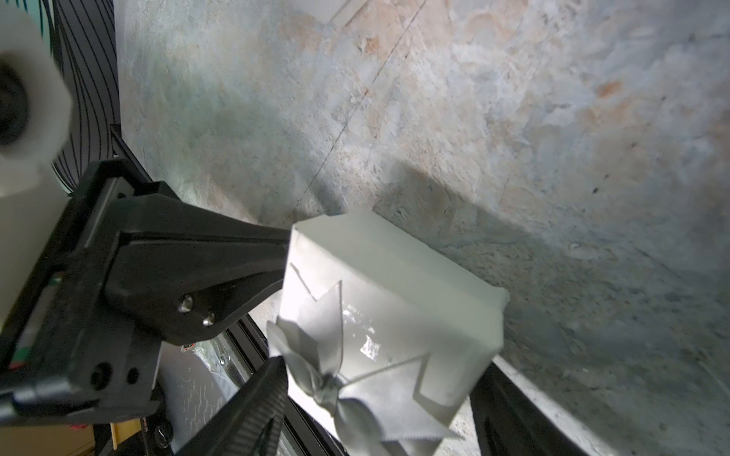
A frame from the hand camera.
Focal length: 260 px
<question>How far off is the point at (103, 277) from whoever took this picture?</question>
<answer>3.5 inches</answer>
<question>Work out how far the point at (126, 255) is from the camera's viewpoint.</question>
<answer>3.7 inches</answer>
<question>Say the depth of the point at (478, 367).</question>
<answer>2.9 inches</answer>
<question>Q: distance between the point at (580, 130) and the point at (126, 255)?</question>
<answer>6.3 inches</answer>
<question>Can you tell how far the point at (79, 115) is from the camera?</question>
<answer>15.9 inches</answer>
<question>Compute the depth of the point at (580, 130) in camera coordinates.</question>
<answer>3.2 inches</answer>
